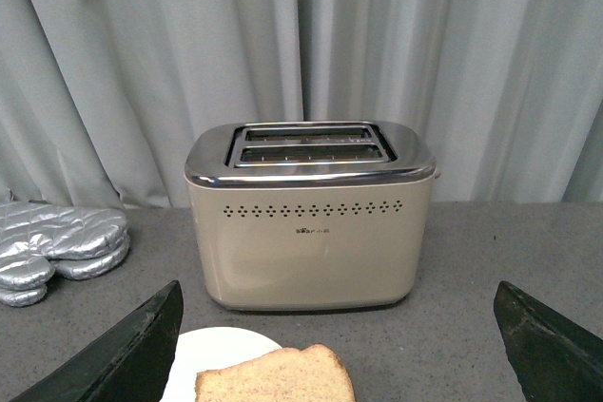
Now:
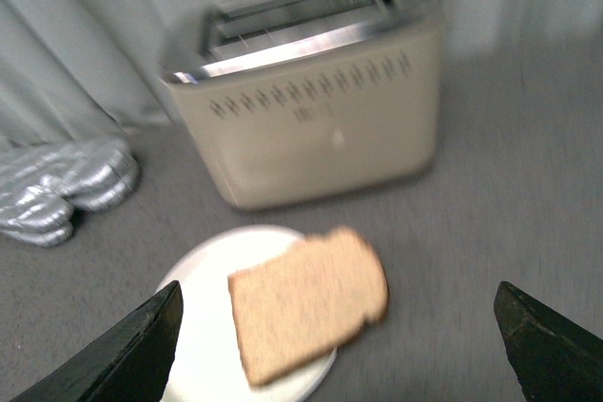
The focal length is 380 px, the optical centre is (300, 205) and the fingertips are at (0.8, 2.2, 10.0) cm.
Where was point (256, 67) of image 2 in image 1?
[270, 183]
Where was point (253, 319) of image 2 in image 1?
out of view
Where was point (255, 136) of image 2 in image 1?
[254, 241]
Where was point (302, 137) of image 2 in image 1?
[296, 251]
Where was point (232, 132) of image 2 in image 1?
[235, 233]
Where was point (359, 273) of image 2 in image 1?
[331, 394]
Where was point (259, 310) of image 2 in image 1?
out of view
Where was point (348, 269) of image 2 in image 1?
[320, 388]
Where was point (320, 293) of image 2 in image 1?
out of view
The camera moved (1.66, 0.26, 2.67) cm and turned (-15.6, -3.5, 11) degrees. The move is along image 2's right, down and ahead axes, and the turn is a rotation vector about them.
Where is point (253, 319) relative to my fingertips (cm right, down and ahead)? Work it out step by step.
Match in image 1: out of view, so can't triangulate
Depth ≈ 32.4 cm
Right of the camera = (x - centre x) · depth / focal length = (253 - 300) · 32.4 / 380 = -4.0 cm
Down from the camera = (y - centre y) · depth / focal length = (319 - 205) · 32.4 / 380 = 9.7 cm
Offset = (right, down, depth) - fingertips = (-4.0, 9.7, 32.4) - (0.8, 2.2, 10.0) = (-4.8, 7.5, 22.4) cm
Is that point where the fingertips would close? no
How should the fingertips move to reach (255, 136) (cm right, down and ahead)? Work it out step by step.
Match in image 1: (254, 241)
Lens distortion: small
With the camera's turn undone = (254, 241) rotated by (15.6, 3.5, -11) degrees = (275, 143)
Disparity in x = 275 - 255 = 20 px
Pixels from centre = 275 - 300 = -25 px
Depth = (focal length · move right - pixels from centre · move ahead) / disparity = (380 · 1.66 - (-25) · 2.67) / 20 = (630.8 - (-66.75)) / 20 = 697.55 / 20 = 34.9 cm
Right of the camera = (x - centre x) · depth / focal length = (255 - 300) · 34.9 / 380 = -4.1 cm
Down from the camera = (y - centre y) · depth / focal length = (136 - 205) · 34.9 / 380 = -6.3 cm
Offset = (right, down, depth) - fingertips = (-4.1, -6.3, 34.9) - (0.8, 2.2, 10.0) = (-4.9, -8.5, 24.9) cm
Is that point where the fingertips would close? no
